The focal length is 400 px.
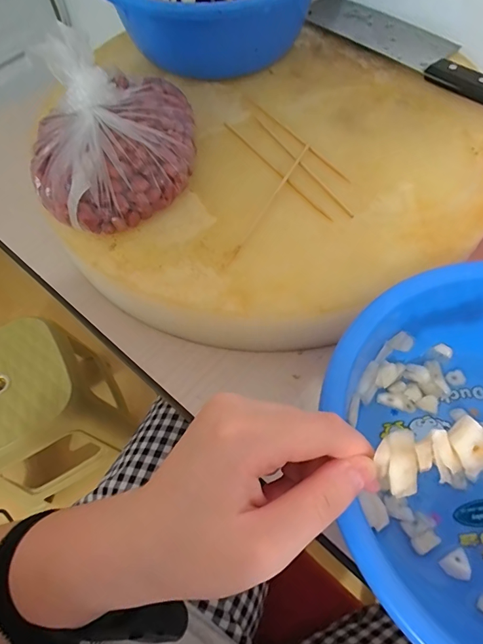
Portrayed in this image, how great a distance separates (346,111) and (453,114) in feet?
0.309

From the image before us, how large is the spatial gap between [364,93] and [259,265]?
22.3cm

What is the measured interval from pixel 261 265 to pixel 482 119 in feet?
0.820

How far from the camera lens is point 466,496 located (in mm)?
256

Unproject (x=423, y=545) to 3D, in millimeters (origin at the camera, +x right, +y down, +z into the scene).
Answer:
(108, 132, 238)

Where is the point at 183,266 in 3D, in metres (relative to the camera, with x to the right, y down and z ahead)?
(-0.041, -0.039, 0.284)

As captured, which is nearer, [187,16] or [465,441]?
[465,441]

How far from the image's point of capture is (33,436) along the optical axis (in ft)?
2.430

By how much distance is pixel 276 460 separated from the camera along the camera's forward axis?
0.156 m

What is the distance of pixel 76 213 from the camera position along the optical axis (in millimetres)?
273

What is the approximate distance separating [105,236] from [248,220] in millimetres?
106

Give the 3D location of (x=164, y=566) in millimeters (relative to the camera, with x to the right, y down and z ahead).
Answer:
(-31, 99, 162)

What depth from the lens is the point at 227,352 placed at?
0.312 metres

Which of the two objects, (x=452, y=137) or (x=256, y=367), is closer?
(x=256, y=367)

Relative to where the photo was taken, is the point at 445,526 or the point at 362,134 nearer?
the point at 445,526

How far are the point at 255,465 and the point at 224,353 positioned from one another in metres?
0.163

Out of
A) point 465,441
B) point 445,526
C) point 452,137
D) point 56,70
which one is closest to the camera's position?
point 465,441

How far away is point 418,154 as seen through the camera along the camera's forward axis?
0.336 meters

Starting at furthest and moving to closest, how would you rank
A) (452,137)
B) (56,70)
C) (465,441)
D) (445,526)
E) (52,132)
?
(452,137)
(52,132)
(56,70)
(445,526)
(465,441)

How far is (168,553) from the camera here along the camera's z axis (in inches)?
6.28

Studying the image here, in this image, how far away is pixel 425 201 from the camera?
310mm

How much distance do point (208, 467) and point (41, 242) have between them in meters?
0.499

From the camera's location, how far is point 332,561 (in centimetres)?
87.9
